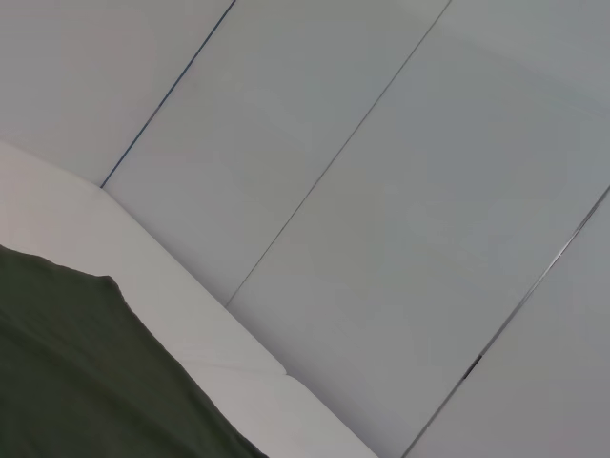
Operator: Okay, the point at column 130, row 100 versus the point at column 431, row 395: which one's closer to the camera?
Robot: the point at column 431, row 395
Operator: How far into the scene is the shirt located at column 76, row 382, counting from the camera in cm? A rough figure will do. Say it as you would aloud.
Robot: forty-six centimetres
Operator: The point at column 136, row 220 or the point at column 510, row 222: which one is farther away from the camera?
Robot: the point at column 136, row 220
